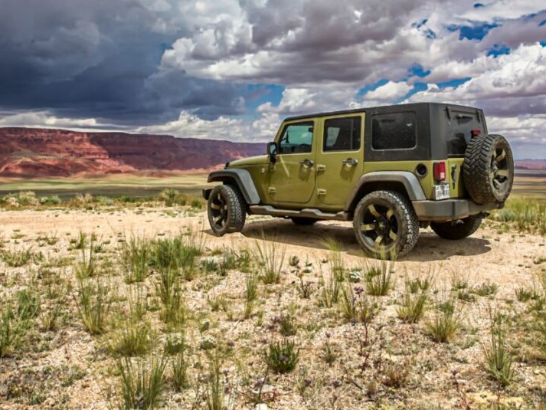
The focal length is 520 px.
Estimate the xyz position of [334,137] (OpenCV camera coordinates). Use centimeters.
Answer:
(97, -107, 816)

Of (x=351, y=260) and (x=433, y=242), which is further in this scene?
(x=433, y=242)

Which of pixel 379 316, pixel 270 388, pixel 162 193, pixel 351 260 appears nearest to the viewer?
pixel 270 388

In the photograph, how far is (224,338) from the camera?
14.3ft

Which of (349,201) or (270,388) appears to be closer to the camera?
(270,388)

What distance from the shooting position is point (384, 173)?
7265 mm

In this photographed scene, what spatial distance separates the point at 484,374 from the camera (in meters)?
3.58

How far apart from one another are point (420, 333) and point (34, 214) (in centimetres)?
1286

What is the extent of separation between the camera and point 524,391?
3319 millimetres

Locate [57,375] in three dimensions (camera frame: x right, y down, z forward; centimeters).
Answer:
(-156, 124, 378)

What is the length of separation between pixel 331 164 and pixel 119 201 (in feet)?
42.3

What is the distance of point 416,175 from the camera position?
279 inches

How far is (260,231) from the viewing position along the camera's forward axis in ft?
33.9

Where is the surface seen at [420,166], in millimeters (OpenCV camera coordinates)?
(2022, -524, 7024)

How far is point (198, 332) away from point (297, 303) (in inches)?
45.7

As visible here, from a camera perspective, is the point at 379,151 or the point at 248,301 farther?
the point at 379,151

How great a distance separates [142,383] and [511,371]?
98.8 inches

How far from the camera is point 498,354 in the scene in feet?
11.9

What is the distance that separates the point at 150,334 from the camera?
13.5 ft

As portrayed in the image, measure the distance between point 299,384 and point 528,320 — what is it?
2.36 m

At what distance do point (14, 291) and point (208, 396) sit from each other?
374cm

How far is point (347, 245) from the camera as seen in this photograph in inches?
336

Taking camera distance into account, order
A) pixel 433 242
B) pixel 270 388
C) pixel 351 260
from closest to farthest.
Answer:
1. pixel 270 388
2. pixel 351 260
3. pixel 433 242
